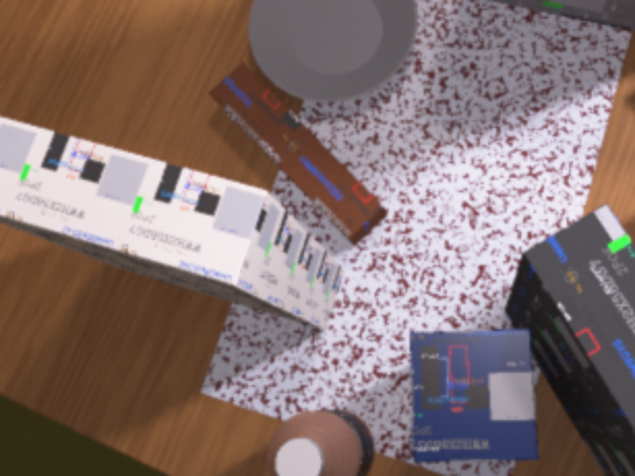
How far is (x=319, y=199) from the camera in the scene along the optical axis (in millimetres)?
725

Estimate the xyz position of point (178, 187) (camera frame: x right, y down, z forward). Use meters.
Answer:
(-0.076, -0.028, 0.477)

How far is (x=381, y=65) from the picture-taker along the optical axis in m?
0.764

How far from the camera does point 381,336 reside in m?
0.731

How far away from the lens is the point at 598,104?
2.407 feet

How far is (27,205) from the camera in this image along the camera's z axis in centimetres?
49.1

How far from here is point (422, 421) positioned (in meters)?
0.506

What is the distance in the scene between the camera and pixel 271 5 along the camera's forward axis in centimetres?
79.2

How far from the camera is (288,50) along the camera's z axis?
2.590ft

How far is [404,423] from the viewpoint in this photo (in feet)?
2.342
